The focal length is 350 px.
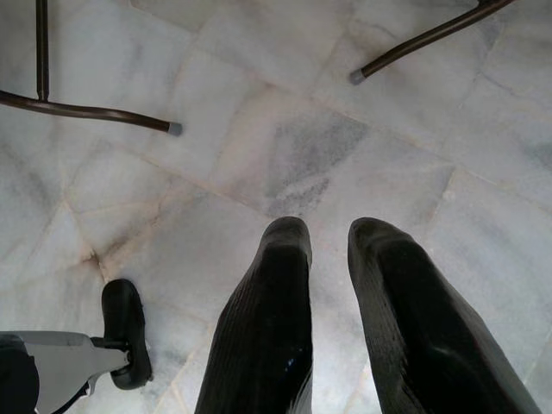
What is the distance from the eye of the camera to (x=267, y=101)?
72.5cm

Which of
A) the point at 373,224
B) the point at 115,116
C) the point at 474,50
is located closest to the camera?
the point at 373,224

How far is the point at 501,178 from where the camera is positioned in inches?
26.46

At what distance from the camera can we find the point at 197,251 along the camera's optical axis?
675 millimetres

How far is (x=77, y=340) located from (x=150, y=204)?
30.5 centimetres

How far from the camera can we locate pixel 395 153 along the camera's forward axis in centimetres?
68.9

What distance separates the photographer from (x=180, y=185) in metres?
0.70

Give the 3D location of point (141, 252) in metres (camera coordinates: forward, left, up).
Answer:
(0.681, 0.266, -0.095)

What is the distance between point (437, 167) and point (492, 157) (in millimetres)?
110

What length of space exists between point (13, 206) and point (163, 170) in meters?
0.32

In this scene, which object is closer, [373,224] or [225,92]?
[373,224]

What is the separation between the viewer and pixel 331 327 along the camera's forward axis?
2.100ft

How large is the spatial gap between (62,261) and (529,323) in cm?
88.9

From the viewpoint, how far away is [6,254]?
700mm

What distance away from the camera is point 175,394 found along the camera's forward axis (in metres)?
0.63

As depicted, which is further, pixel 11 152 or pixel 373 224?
pixel 11 152

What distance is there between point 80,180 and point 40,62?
22.8 centimetres

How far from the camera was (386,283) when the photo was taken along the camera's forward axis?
6.6 centimetres

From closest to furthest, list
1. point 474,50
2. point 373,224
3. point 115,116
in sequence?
1. point 373,224
2. point 115,116
3. point 474,50

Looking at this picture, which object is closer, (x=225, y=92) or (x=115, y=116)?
(x=115, y=116)

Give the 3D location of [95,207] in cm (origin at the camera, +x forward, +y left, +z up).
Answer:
(70.5, 37.1, -0.7)

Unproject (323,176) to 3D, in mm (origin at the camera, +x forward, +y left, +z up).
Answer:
(689, -89, 54)

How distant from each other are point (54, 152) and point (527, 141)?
37.87 inches
